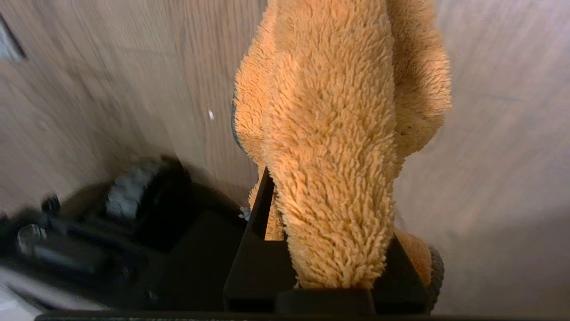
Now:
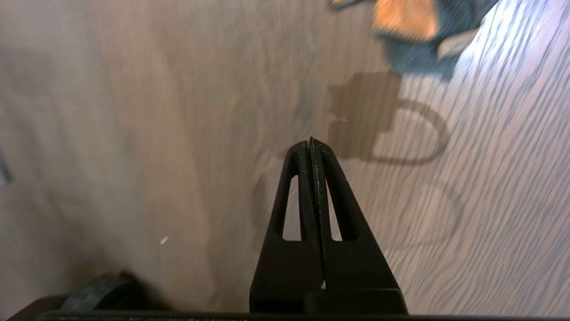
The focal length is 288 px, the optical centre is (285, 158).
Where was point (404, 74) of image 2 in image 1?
out of view
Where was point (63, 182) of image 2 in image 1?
[87, 52]
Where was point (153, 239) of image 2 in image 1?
[197, 115]
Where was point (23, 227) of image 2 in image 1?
[50, 114]
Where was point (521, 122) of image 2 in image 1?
out of view
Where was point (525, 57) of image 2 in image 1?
out of view
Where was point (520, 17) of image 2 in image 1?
out of view
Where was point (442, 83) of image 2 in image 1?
out of view
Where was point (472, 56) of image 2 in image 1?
out of view
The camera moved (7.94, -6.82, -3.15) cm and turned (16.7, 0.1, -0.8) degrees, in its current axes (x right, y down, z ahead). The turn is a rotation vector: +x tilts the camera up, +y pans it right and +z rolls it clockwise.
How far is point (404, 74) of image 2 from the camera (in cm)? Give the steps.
In image 1: out of view, so can't triangulate
Depth ≈ 24.6 cm
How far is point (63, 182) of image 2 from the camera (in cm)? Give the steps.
In image 1: (87, 52)
Lens distortion: small
Without the rotation = (87, 52) rotated by (-16.7, -0.1, 0.8) degrees = (99, 138)
Shift in y = 138 - 182 = -44 px
Pixels from centre = 138 - 158 = -20 px
Depth = (focal length · move down - pixels from centre · move ahead) / shift = (288 · (-6.82) - (-20) · (-3.15)) / (-44) = (-1964.16 - 63) / (-44) = -2027.16 / (-44) = 46.1 cm
